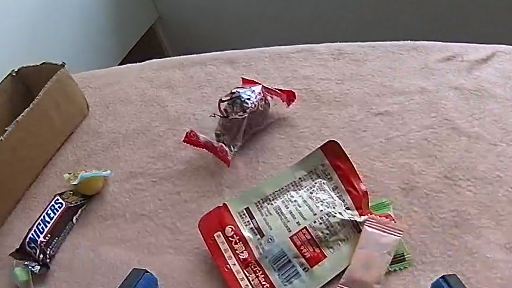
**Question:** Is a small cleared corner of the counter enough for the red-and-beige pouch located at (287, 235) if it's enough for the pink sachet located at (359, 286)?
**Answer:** No

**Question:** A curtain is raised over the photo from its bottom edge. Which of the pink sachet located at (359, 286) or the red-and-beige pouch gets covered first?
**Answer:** The pink sachet

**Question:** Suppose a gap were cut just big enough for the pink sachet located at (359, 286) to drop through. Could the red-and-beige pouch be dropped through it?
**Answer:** No

